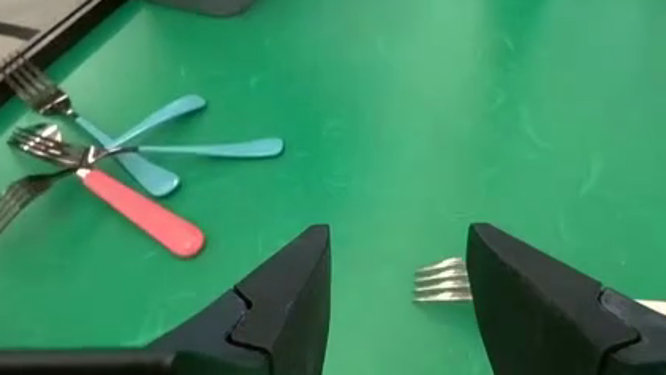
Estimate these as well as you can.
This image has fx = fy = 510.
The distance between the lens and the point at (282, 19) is 0.465 m.
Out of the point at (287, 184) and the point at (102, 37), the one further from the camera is the point at (102, 37).
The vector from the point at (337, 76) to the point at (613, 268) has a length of 0.239 m.
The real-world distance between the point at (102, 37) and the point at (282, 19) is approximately 0.166 m.
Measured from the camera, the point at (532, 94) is 0.378 m away.
